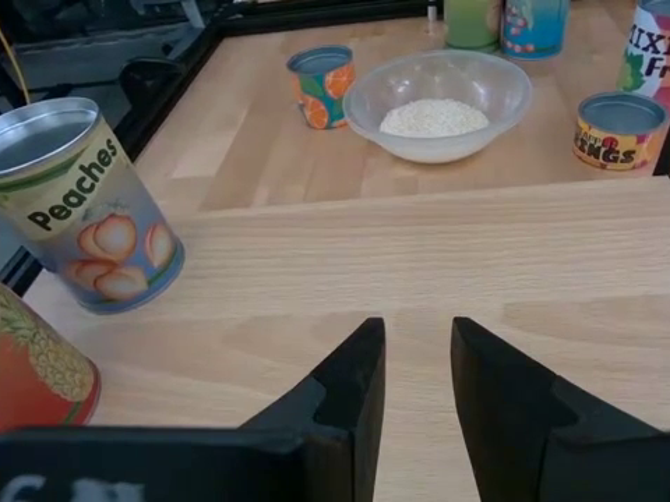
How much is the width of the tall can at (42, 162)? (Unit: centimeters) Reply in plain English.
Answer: Probably around 6.6 centimeters.
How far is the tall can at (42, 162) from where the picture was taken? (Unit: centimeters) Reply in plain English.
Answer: Depth: 19.4 centimeters.
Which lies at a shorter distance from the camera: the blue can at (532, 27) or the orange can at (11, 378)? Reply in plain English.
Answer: The orange can is nearer.
